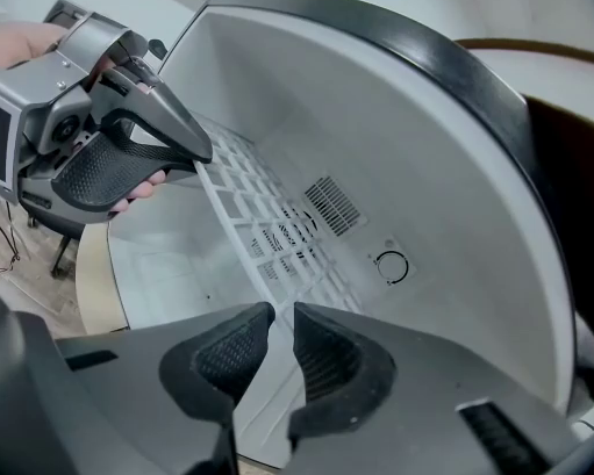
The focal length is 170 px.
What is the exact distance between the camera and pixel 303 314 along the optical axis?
0.102 metres

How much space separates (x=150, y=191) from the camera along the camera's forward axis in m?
0.114

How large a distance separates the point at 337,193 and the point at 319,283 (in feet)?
0.458

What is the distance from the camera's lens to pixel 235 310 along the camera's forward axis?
99 mm

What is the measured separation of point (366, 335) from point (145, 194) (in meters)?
0.176

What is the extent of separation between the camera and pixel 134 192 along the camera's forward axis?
100 millimetres

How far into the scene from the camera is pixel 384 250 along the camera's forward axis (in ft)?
0.752

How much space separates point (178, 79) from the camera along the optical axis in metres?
0.122

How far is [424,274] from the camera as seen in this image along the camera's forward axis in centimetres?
20.7

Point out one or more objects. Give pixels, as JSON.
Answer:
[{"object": "white grid shelf", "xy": [263, 221]}]

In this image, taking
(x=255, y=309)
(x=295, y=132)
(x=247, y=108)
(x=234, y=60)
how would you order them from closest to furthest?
1. (x=255, y=309)
2. (x=234, y=60)
3. (x=247, y=108)
4. (x=295, y=132)

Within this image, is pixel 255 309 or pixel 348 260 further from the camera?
pixel 348 260

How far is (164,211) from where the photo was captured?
0.953 ft

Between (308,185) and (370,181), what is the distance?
3.65 inches

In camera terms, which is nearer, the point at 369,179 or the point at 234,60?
the point at 234,60

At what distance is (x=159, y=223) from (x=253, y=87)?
12.55 inches

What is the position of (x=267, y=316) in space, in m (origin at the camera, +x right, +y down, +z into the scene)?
(-0.018, 0.052, 0.110)

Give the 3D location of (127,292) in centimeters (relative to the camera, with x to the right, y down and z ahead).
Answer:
(-30.1, 10.9, 23.3)
